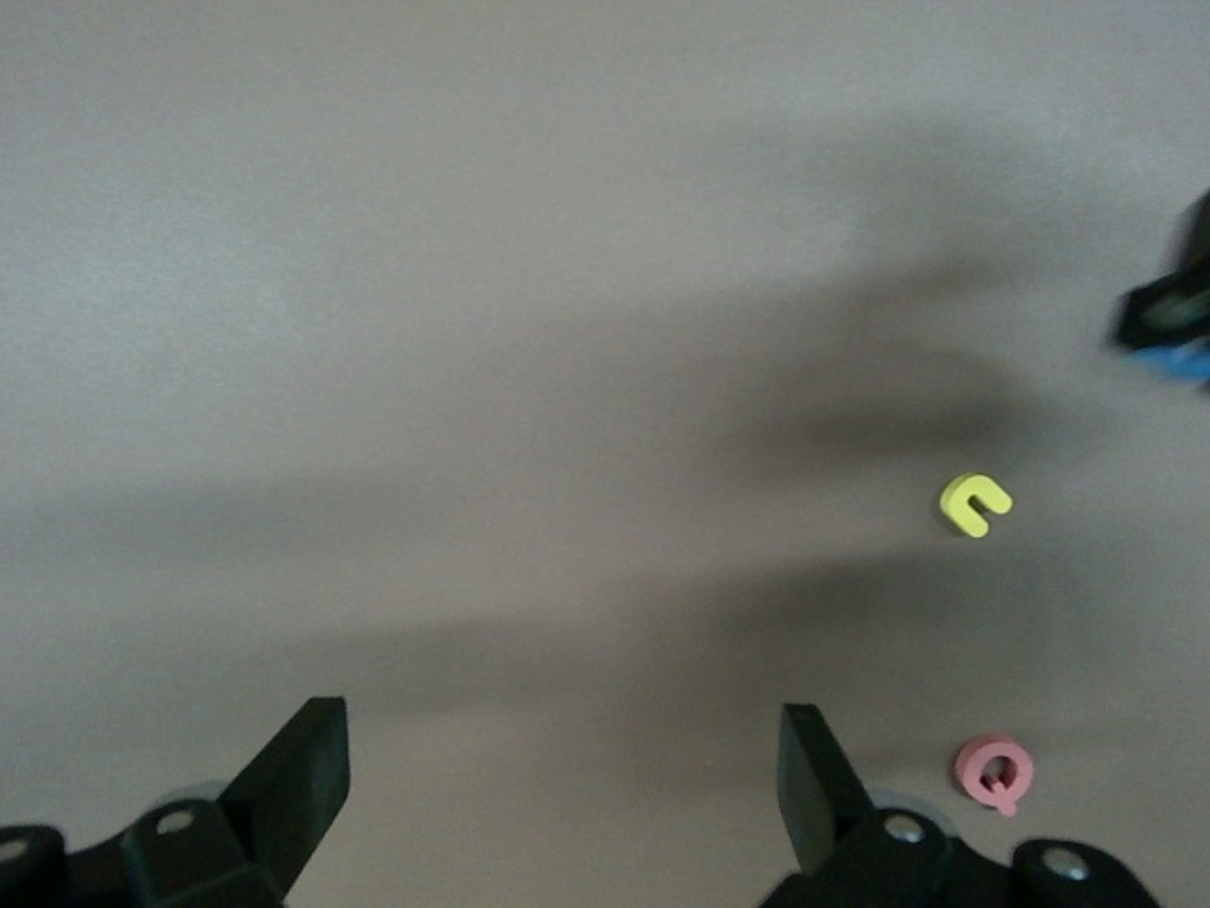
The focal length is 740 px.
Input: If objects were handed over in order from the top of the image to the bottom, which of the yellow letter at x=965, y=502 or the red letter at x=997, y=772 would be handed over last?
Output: the red letter
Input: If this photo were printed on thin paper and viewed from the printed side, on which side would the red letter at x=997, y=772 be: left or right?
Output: right
